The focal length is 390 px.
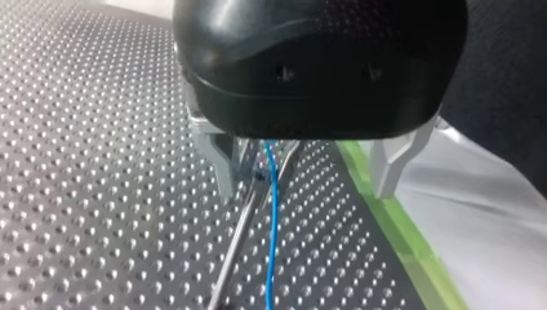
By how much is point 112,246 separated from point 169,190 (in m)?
0.086

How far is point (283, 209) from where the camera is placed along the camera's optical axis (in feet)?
1.309

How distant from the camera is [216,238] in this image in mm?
341

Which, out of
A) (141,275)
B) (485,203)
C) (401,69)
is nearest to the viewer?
(401,69)

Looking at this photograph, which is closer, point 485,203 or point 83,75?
point 83,75

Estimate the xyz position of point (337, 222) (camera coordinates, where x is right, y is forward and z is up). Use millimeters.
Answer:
(62, 411, -58)

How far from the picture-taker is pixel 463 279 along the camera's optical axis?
0.403 meters

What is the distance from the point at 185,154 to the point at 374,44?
1.207ft

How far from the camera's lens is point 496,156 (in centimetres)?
76.0

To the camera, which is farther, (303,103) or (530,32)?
(530,32)

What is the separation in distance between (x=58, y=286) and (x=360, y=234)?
0.273 m

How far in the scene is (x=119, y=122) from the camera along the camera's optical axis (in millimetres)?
434

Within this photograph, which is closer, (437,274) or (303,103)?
(303,103)

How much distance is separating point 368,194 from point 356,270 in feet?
0.438

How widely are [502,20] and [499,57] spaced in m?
0.070

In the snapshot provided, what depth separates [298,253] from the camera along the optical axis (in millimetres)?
358

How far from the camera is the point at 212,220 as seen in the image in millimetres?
355

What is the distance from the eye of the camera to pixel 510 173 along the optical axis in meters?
0.703

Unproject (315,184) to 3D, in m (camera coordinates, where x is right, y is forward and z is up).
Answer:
(0.044, 0.456, -0.020)

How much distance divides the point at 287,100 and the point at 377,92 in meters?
0.020

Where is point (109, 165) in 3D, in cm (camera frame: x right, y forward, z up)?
(-15.9, 37.1, 0.1)

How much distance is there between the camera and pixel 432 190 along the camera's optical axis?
542mm

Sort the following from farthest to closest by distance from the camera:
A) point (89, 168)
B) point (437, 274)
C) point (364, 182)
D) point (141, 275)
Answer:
point (364, 182) → point (437, 274) → point (89, 168) → point (141, 275)
